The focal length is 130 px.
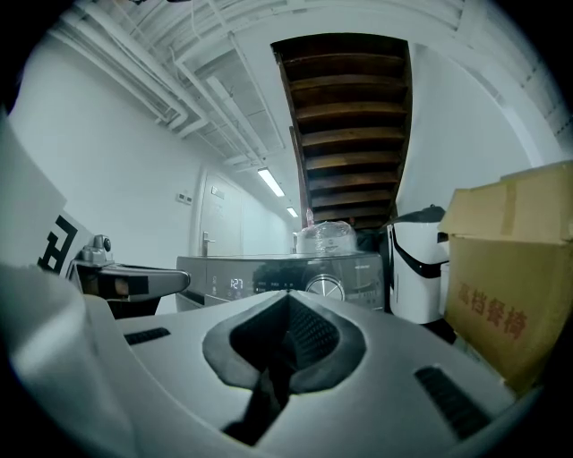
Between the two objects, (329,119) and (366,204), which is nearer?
(329,119)

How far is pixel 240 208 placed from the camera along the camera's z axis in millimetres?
2492

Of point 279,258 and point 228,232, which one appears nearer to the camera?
point 279,258

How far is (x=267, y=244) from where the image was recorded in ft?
11.407

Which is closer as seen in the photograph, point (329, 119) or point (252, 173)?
point (329, 119)

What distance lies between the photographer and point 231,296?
258mm

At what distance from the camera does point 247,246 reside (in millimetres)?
2592

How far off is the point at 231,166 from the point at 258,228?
1.459m

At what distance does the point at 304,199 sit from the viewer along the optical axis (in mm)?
2057

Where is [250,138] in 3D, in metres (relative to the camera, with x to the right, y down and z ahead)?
(-0.516, -1.236, 1.642)

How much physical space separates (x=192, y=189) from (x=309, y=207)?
154.7 centimetres

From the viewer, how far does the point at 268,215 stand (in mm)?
3751

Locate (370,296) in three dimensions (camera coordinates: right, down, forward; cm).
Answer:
(13.3, 11.2, 18.4)

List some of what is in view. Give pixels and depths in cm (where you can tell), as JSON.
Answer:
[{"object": "dial", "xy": [326, 288], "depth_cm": 20.1}, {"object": "white bin", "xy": [416, 267]}]

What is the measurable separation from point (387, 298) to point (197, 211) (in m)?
2.288

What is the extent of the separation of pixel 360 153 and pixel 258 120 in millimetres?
1385

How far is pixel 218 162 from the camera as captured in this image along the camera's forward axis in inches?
75.77

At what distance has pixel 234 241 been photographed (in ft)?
7.287
